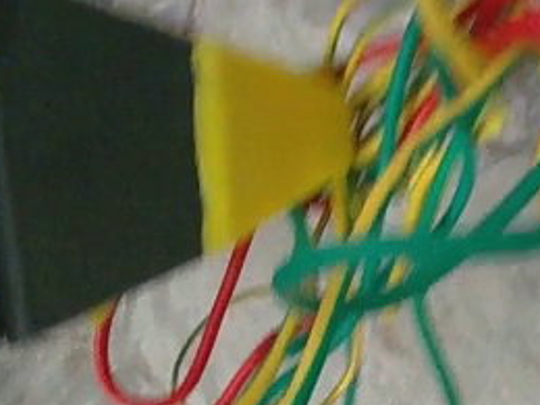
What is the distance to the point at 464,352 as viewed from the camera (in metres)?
0.308

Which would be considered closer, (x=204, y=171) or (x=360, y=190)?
(x=204, y=171)

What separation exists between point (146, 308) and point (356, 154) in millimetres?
307

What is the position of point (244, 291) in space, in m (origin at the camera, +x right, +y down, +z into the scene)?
(-0.012, 0.045, 0.401)

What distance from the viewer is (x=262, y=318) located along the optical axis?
1.260 feet

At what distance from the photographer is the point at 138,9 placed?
61.6 cm

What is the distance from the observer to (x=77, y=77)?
12.6 centimetres

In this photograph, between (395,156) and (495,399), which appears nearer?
(395,156)

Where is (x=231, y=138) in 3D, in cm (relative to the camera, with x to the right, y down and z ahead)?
(-0.6, -1.0, 13.3)

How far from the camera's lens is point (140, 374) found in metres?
0.418

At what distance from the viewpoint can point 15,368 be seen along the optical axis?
0.491 m

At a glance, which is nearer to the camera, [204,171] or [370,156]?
[204,171]

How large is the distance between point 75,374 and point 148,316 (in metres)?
0.056

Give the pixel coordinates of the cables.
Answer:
[464,198]

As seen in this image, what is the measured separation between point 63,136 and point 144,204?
0.052 ft

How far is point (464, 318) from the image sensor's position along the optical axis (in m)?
0.316

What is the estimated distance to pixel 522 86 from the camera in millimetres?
357

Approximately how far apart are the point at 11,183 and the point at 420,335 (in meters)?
0.226
